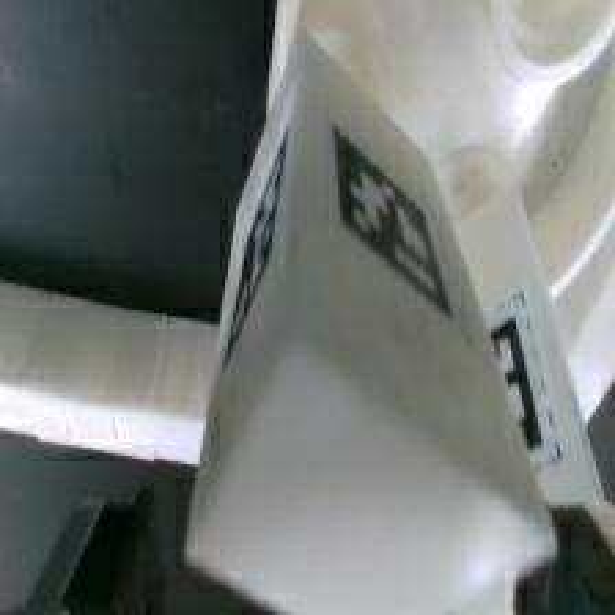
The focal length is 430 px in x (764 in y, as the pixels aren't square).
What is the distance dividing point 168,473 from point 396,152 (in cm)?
21.1

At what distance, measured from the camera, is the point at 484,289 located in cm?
11.9

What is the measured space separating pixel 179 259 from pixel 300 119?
128 mm

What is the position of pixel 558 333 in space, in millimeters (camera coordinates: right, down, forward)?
(61, 4, 107)

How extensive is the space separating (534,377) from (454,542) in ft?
0.208

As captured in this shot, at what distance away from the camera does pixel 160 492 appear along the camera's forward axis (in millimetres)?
269

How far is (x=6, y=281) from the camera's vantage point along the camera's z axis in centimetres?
19.5

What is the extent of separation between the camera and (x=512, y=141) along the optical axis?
5.54 inches

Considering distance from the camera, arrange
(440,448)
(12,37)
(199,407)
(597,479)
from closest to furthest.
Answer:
(440,448) < (597,479) < (12,37) < (199,407)

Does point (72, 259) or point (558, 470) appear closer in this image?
point (558, 470)

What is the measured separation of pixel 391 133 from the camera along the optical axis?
9.6 cm

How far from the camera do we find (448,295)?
6.9 centimetres

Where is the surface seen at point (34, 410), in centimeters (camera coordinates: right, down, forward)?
(-11.6, 2.5, 18.1)

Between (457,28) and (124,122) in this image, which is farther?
(124,122)

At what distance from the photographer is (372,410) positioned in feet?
0.150

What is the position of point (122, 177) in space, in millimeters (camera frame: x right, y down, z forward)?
(-74, -27, 169)

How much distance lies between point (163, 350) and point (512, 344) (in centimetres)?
14.3

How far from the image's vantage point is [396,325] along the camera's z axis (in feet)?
0.179

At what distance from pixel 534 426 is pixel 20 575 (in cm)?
36.3

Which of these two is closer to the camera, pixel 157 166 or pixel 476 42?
pixel 476 42

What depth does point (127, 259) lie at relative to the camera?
0.187m

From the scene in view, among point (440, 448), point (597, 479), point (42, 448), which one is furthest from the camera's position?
point (42, 448)
